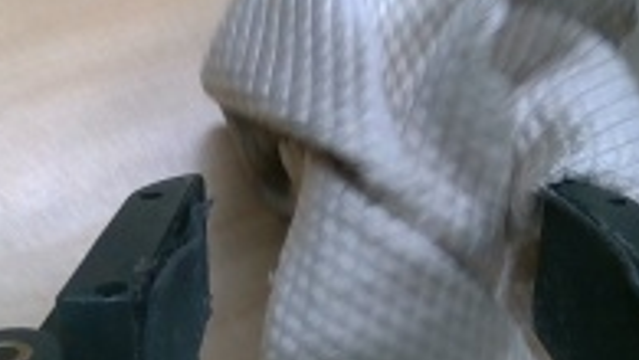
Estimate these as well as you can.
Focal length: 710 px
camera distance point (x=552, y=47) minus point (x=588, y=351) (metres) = 0.026
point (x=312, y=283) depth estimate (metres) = 0.096
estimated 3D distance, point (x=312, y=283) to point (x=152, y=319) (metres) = 0.027
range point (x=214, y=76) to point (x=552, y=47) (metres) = 0.057
